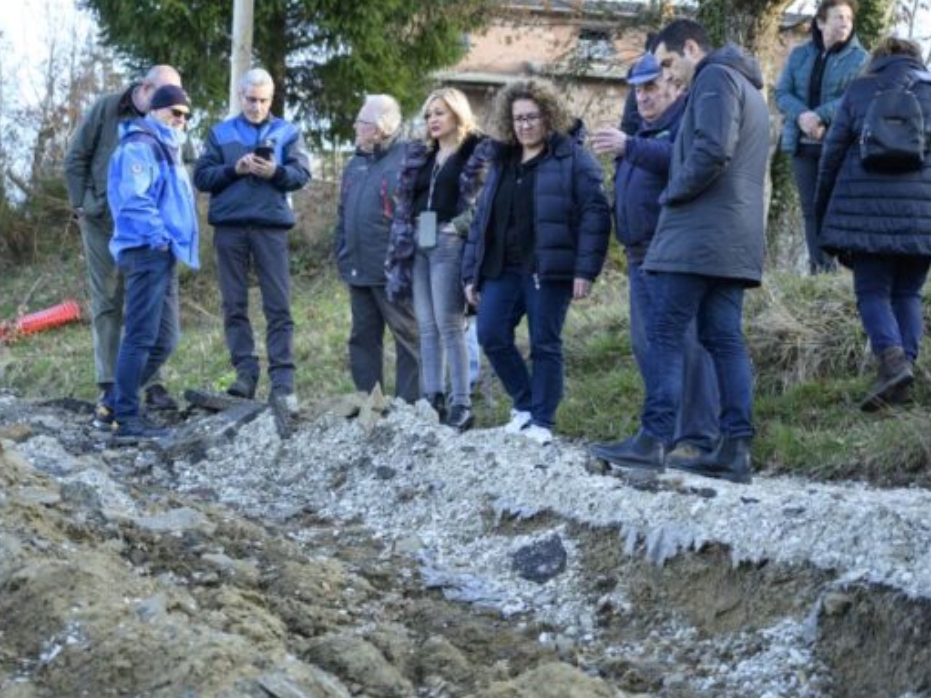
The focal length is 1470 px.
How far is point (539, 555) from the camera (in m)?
5.818
